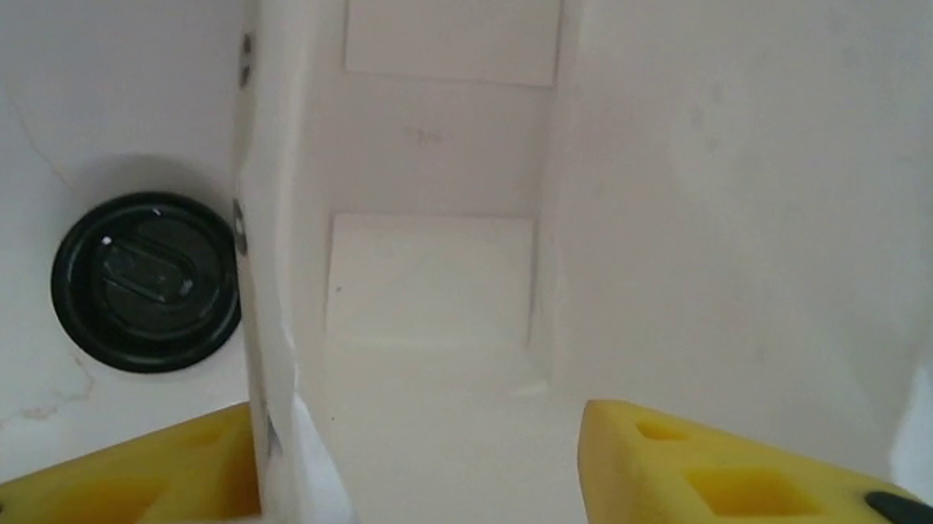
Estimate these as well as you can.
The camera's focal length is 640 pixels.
**Tell me how far the end effector's fingertips are from the lid. Use mm. A rough figure will do.**
259 millimetres from the fingertips.

